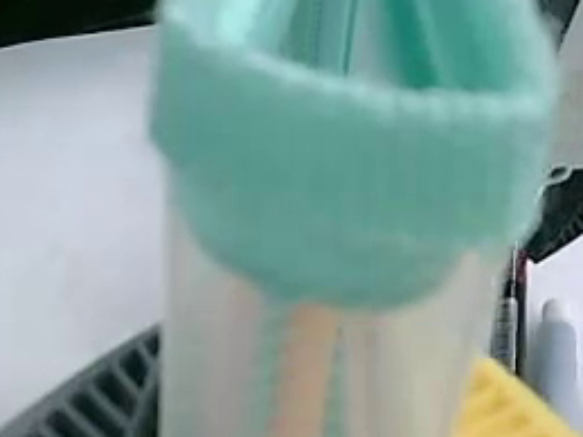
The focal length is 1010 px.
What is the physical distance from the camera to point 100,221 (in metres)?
0.390

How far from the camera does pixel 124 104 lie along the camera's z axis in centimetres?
45.5

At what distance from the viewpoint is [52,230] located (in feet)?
1.260

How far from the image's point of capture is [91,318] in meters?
0.349

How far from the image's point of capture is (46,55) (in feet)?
1.596

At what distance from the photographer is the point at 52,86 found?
46.5 cm
